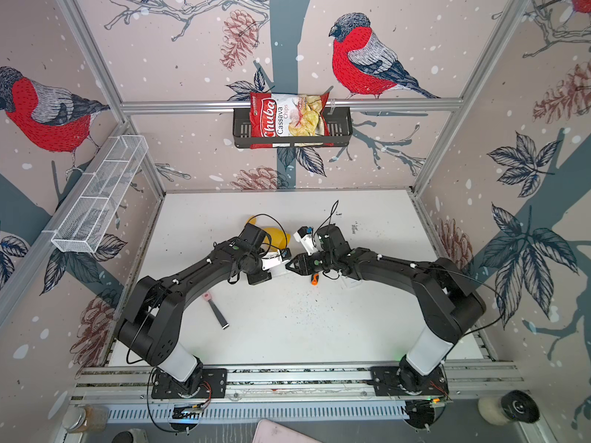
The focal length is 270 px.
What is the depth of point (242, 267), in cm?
65.4
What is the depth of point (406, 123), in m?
1.033
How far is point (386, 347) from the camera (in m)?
0.809
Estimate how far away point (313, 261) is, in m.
0.801
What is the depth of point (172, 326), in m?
0.450
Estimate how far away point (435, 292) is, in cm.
47.8
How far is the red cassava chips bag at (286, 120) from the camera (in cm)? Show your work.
True size ≈ 24.8 cm
Edges: (249, 120), (324, 120)
Size in pixels = 324 - 249 = 75 px
Distance = focal length × true size / size in pixels = 270 × 24.8 / 75 = 89.3 cm
